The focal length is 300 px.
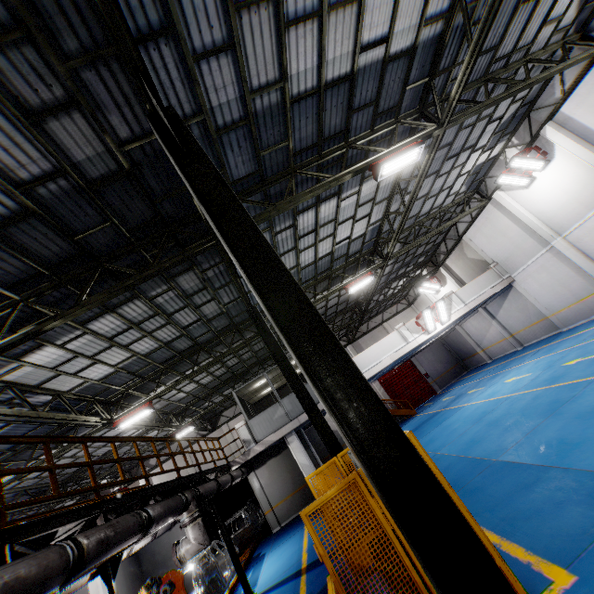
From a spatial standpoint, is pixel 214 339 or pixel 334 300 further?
pixel 334 300

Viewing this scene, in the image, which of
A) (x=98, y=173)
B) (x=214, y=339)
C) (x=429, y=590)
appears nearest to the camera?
(x=429, y=590)

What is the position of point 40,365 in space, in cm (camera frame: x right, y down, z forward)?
(-808, 215, 935)

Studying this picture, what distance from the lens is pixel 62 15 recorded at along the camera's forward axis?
4.10 meters

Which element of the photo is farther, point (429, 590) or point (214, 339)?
point (214, 339)

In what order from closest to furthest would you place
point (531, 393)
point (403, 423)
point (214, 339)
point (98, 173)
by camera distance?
point (98, 173)
point (531, 393)
point (214, 339)
point (403, 423)

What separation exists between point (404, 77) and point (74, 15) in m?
7.60

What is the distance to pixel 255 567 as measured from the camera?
1274 cm

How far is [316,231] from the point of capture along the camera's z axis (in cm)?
1197

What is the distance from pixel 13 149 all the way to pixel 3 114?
57cm

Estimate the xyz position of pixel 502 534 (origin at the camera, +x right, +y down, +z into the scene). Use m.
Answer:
(3.52, 4.05, 5.08)

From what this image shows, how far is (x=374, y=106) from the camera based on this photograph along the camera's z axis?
8438 millimetres

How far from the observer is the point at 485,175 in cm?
1677

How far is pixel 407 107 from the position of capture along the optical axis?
30.2 feet

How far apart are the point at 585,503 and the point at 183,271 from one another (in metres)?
10.2

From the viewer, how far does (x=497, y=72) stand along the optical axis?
10023mm

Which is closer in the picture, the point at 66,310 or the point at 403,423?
the point at 66,310

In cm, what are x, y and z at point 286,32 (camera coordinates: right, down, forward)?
(-21, -513, 577)

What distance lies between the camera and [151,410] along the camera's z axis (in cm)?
1338

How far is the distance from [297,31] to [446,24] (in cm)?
445

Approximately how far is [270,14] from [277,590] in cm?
1441

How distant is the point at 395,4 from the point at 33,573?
446 inches

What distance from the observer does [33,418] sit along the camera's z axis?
30.7 feet
